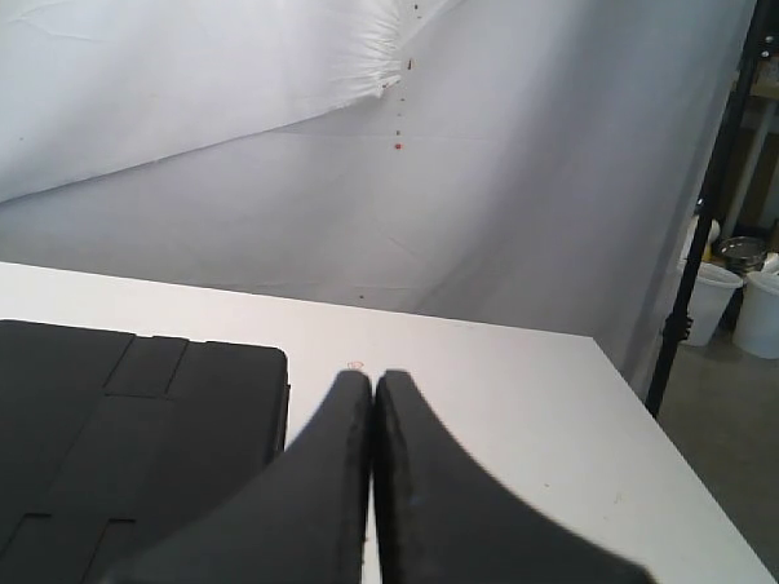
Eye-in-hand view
Operator: You're trying to reach the case at (107, 439). Move left or right? Format: JSON
Robot: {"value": "left"}
Operator: Give the depth of the case at (107, 439) relative to the camera. Use millimetres. Roughly is fine. Format: JSON
Robot: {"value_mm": 367}
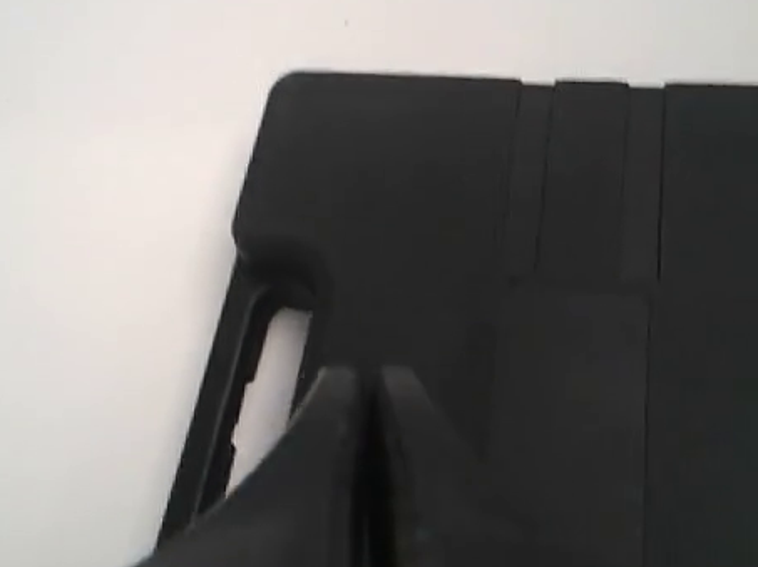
Operator: You're trying to reach the case lid at (559, 253). Move left or right? Format: JSON
Robot: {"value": "right"}
Operator: Give the depth of the case lid at (559, 253) relative to the camera. Use millimetres. Roughly is fine. Format: JSON
Robot: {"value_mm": 278}
